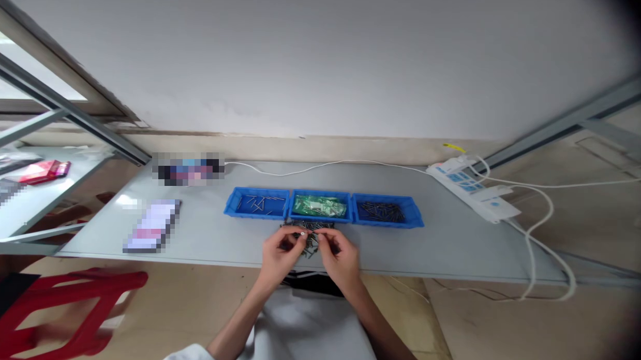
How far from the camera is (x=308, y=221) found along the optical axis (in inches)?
15.89

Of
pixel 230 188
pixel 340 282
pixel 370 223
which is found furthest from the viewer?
pixel 230 188

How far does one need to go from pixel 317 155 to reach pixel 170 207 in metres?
0.47

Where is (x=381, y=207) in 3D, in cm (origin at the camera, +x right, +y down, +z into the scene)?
(15.6, 9.6, 45.4)

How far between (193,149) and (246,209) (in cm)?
30.6

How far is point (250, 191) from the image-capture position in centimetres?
42.0

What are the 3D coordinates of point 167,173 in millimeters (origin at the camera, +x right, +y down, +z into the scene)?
(-405, -22, 369)

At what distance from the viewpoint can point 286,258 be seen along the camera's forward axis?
290 millimetres

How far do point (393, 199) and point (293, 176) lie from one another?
0.990 feet

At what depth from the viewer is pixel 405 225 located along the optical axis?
0.41 meters

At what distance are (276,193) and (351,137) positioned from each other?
0.29 m

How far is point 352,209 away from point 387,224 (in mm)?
94

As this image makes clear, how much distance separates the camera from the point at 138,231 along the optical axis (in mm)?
321

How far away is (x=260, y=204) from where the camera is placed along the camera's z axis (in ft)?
1.36

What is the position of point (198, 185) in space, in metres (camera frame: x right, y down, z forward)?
(-0.354, 0.020, 0.418)

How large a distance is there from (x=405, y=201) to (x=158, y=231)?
2.097ft

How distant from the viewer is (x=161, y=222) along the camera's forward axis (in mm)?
360

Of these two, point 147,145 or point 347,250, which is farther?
point 147,145

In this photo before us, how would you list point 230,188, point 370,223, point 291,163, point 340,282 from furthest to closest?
point 291,163 → point 230,188 → point 370,223 → point 340,282

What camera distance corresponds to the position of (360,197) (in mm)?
436

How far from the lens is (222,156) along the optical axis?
45.1 centimetres

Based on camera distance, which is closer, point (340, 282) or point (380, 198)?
point (340, 282)
